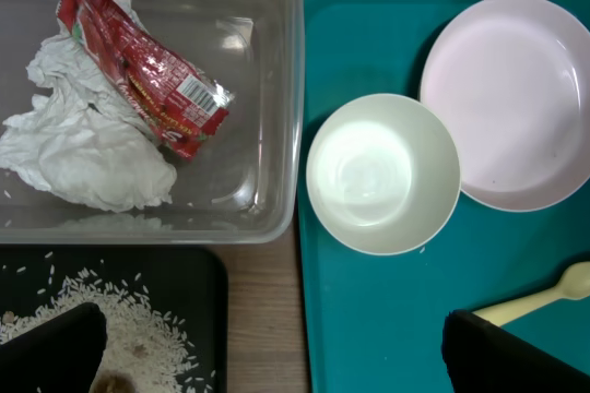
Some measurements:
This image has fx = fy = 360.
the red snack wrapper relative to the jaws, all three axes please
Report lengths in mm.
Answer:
left 70, then up 21, then forward 195
